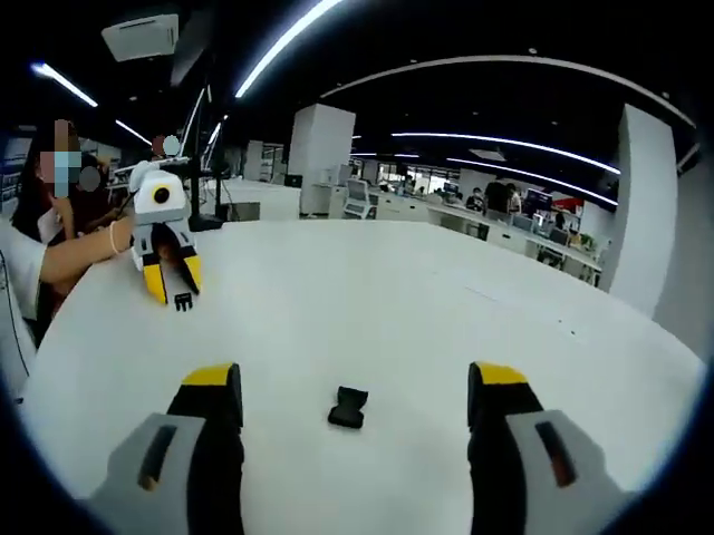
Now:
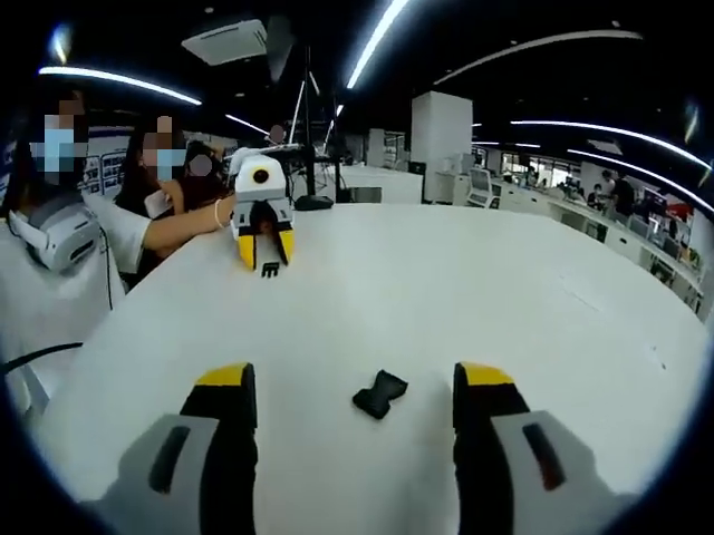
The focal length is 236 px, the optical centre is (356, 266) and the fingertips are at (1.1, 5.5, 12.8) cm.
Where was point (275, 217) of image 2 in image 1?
[176, 242]
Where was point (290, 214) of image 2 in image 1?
[191, 237]
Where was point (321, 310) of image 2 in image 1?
[251, 340]
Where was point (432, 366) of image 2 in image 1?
[380, 377]
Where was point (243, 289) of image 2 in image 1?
[160, 325]
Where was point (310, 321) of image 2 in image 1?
[245, 353]
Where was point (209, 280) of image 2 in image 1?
[121, 317]
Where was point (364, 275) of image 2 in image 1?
[279, 300]
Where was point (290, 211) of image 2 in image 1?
[190, 233]
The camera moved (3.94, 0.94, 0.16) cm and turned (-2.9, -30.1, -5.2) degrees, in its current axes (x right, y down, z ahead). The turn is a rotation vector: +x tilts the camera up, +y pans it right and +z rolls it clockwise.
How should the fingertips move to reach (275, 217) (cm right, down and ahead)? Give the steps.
Same point in image 1: (176, 242)
Lens distortion: too large to triangulate
Depth by eye ~ 32.5 cm
Right of the camera ~ -11.9 cm
Down from the camera ~ -7.1 cm
Offset = (right, down, depth) - fingertips = (-11.9, -7.1, 32.5) - (1.1, 5.5, 12.8) = (-13.0, -12.6, 19.7) cm
Would the fingertips close on that exact spot? no
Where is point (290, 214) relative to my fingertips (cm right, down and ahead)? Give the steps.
Same point in image 1: (191, 237)
Lens distortion: too large to triangulate
Depth by eye ~ 32.4 cm
Right of the camera ~ -9.5 cm
Down from the camera ~ -7.5 cm
Offset = (right, down, depth) - fingertips = (-9.5, -7.5, 32.4) - (1.1, 5.5, 12.8) = (-10.6, -13.0, 19.6) cm
Would the fingertips close on that exact spot? no
